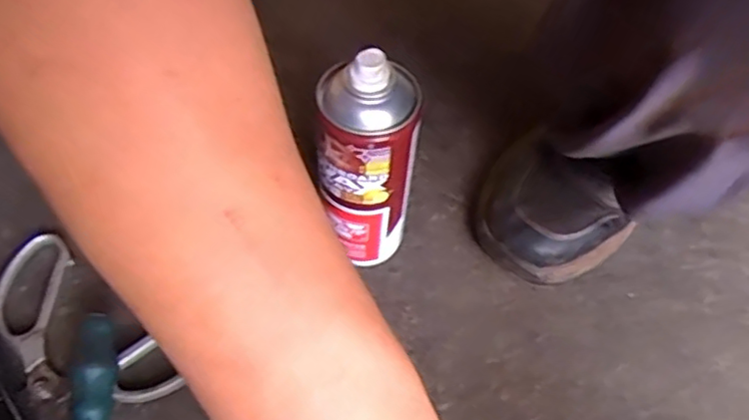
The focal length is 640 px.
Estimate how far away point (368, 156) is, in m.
0.402
